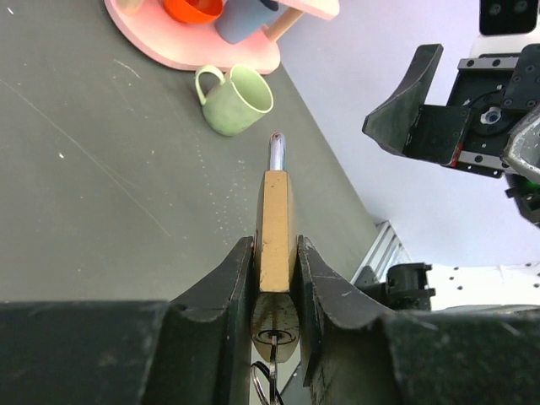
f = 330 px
Of the green mug at (x=237, y=102) and the thin silver key at (x=272, y=353), the one with the larger depth is the green mug.
The distance from the camera to the point at (x=167, y=105) is 0.502 m.
The point at (x=242, y=112) sits 0.508 m from the camera.
Looking through the camera, the point at (x=80, y=19) is about 0.450 m away.
The depth of the point at (x=334, y=152) is 0.882 m.
From the camera's viewpoint, the closer of the point at (x=275, y=250) and the point at (x=59, y=240) is the point at (x=275, y=250).
